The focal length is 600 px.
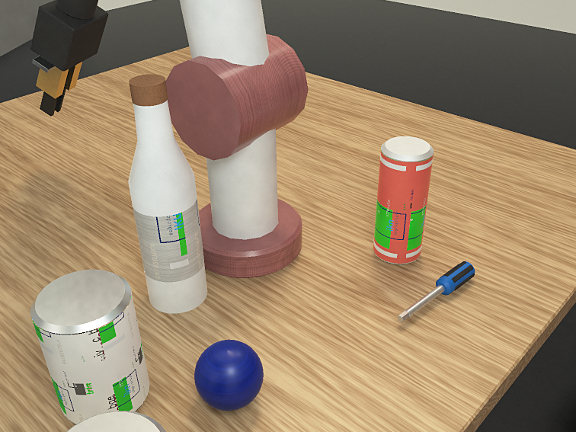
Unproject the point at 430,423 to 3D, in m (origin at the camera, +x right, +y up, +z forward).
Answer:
(0.115, -0.167, 0.486)

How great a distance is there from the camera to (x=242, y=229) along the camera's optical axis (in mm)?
641

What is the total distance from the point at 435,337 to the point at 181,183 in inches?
10.87

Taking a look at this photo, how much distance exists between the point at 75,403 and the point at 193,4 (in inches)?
13.71

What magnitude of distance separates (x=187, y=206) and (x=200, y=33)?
0.512ft

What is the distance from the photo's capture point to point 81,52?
0.751 metres

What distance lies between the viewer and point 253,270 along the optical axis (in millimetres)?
638

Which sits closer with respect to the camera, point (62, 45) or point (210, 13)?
point (210, 13)

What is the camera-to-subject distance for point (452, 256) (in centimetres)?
67.5

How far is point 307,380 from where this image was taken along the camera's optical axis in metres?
0.525

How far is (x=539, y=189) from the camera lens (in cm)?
79.7

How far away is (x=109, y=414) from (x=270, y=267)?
0.991 ft

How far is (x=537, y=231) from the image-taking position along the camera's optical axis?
715mm

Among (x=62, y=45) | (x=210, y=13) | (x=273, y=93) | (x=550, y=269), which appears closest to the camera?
(x=210, y=13)

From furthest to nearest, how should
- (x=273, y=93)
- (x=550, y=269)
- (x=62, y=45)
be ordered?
(x=62, y=45)
(x=550, y=269)
(x=273, y=93)

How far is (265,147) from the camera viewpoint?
60.2 centimetres

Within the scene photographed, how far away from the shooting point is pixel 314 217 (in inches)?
29.42

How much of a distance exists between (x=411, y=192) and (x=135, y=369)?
314 millimetres

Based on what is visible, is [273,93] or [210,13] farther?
[273,93]

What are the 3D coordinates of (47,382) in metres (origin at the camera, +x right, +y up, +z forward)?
(-0.211, -0.146, 0.527)

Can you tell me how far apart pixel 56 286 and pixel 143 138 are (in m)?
0.142

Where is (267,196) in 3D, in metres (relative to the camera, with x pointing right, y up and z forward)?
(-0.021, 0.021, 0.633)
